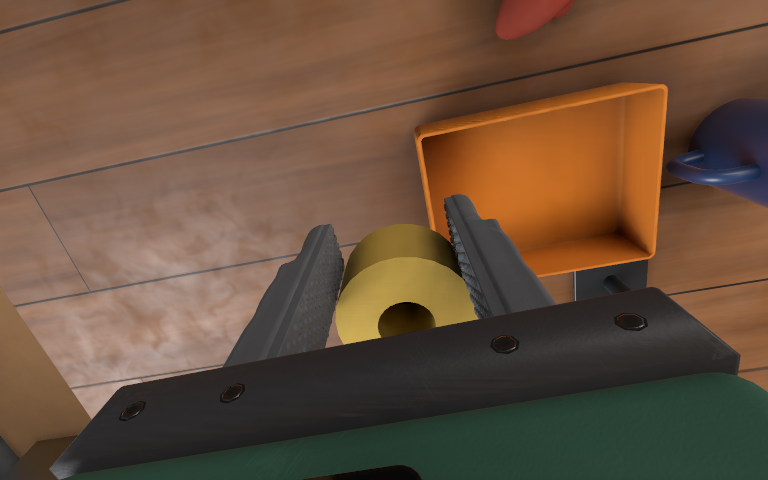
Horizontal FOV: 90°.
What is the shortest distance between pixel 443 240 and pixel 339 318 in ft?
0.196

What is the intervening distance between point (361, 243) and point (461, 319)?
0.058 metres

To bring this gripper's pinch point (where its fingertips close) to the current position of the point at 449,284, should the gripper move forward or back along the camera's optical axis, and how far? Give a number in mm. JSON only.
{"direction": "back", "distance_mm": 32}

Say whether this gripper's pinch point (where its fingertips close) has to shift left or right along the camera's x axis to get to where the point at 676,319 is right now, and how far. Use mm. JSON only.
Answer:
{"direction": "right", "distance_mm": 43}

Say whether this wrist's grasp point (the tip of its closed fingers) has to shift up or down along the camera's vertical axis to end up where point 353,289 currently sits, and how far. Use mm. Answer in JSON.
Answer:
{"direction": "down", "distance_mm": 23}

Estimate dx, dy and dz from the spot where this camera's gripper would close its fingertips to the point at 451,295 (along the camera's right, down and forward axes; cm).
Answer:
(2.3, 2.6, -3.0)

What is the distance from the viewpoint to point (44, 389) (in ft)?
4.698

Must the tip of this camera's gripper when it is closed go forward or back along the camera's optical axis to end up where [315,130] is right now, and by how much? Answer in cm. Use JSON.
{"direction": "forward", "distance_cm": 15.5}

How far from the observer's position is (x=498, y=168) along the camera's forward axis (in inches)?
13.70

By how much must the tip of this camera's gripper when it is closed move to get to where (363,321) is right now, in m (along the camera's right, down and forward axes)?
(-0.012, 0.037, -0.026)

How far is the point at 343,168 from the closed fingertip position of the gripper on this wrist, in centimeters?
18.4

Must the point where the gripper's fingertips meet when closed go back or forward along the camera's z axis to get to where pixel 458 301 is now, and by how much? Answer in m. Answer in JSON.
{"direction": "back", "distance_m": 0.029}

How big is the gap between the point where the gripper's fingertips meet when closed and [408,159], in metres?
0.179

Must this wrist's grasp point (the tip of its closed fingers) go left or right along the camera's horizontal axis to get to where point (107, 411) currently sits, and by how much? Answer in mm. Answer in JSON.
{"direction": "left", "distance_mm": 58}

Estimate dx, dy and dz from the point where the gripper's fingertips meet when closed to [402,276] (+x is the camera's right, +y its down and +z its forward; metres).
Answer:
(0.003, 0.018, -0.033)

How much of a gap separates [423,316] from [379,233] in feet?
0.143

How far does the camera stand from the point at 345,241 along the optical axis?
383 mm

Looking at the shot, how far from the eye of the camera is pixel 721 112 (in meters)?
0.315

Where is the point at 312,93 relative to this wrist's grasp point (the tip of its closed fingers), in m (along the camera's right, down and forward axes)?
(-0.065, -0.121, 0.143)

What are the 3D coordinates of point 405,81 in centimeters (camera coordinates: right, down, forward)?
(1.8, -13.3, 32.3)
